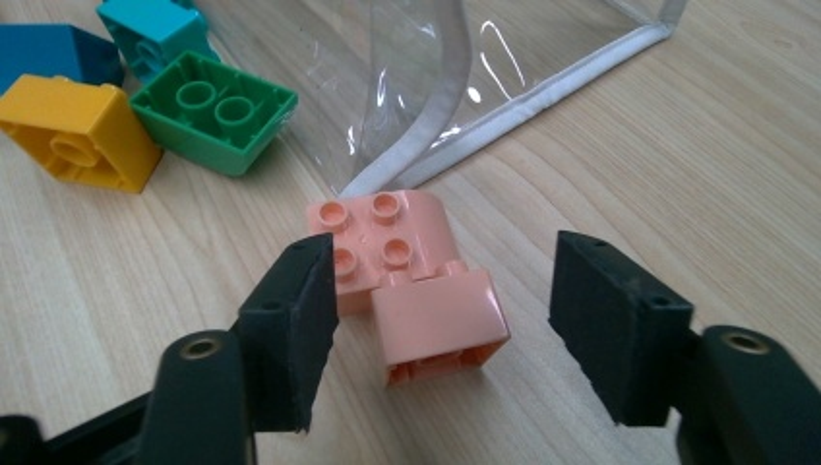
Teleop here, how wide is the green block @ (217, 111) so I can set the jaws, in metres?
My estimate is 0.048 m.

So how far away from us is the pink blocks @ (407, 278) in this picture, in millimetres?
About 121 mm from the camera.

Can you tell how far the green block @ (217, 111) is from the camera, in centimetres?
It's roughly 14.2 cm from the lens.

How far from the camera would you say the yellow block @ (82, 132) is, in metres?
It's 0.124 m away.

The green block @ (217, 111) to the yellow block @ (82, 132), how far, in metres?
They're about 0.039 m apart.

